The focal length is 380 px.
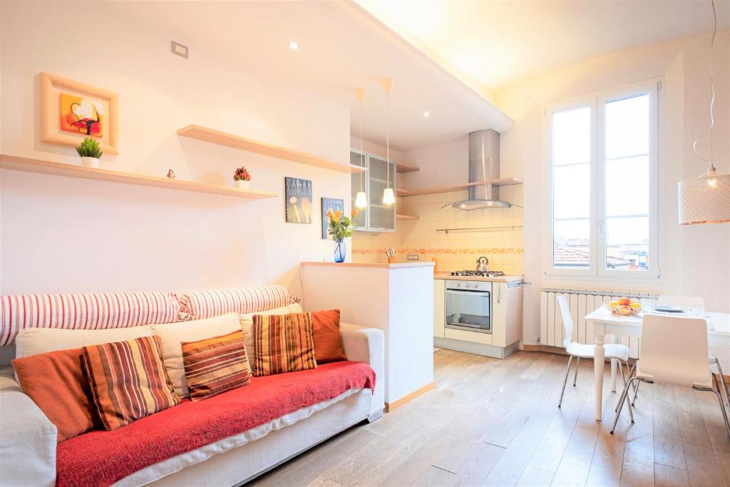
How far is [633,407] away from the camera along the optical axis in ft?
9.27

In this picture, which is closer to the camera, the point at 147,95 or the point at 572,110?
the point at 147,95

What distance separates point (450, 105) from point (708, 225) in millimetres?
2599

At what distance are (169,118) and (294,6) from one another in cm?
112

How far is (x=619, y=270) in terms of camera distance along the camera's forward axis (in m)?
3.93

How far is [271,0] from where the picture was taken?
89.2 inches

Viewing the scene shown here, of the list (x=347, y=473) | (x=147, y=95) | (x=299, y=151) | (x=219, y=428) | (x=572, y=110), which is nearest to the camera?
(x=219, y=428)

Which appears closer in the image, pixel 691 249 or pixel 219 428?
pixel 219 428

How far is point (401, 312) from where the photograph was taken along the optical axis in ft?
9.53

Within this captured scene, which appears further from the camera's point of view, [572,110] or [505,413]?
[572,110]

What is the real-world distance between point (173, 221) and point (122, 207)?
12.6 inches

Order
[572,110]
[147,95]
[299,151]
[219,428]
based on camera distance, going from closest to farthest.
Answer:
[219,428]
[147,95]
[299,151]
[572,110]

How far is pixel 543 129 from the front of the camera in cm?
441

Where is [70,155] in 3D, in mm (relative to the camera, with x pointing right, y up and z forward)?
(-1689, 502, 2172)

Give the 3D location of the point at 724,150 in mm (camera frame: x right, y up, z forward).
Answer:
(3185, 827, 3357)

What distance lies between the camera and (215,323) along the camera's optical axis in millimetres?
2359

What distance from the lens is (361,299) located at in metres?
2.94

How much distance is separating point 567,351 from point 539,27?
277 centimetres

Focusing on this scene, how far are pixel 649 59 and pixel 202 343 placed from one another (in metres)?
4.71

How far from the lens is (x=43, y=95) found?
2.05m

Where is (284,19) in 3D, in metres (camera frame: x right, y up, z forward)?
(-0.52, 1.44, 2.44)

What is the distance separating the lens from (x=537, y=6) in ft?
9.96

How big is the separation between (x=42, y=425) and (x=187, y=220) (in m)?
1.58
